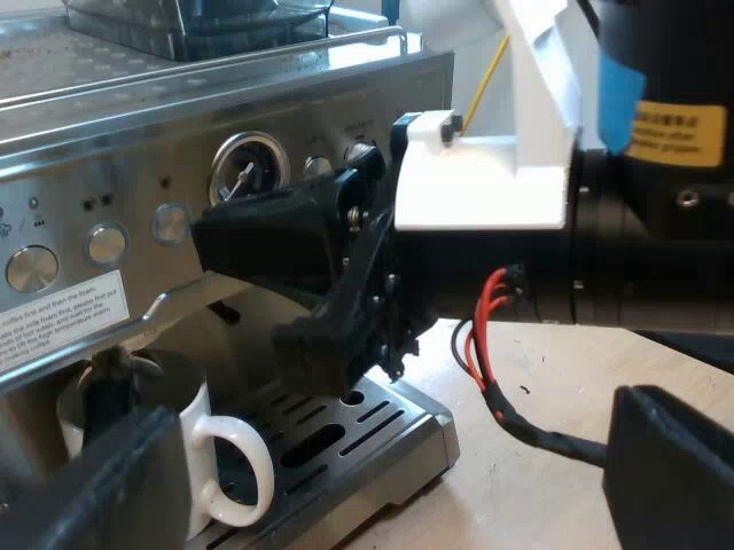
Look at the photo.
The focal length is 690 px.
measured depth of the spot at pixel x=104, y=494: 8.8 centimeters
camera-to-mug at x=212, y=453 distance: 41.3 centimeters
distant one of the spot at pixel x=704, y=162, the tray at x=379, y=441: the tray at x=379, y=441
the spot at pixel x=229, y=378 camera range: 51.0 centimeters
